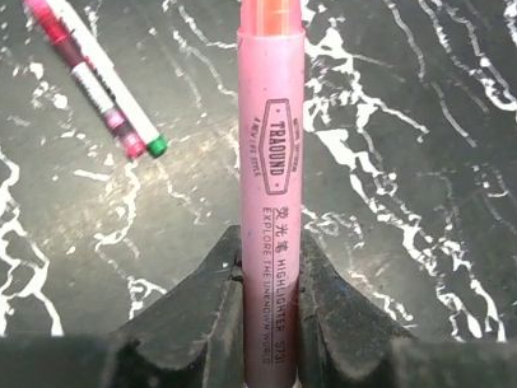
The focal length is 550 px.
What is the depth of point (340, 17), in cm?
37.2
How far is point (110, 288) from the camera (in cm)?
29.0
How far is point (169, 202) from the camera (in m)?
0.310
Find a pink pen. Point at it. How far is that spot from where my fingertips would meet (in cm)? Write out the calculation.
Where the fingertips would meet: at (270, 238), depth ≈ 14.9 cm
Pink pen: at (271, 28), depth ≈ 8.7 cm
Forward = object depth - fingertip depth = 8.7 - 14.9 = -6.2 cm
Right of the fingertips ≈ 0.1 cm
Down from the fingertips ≈ -4.1 cm
Distance = √(forward² + right² + down²) = √((-6.2)² + 0.1² + (-4.1)²) = 7.4 cm
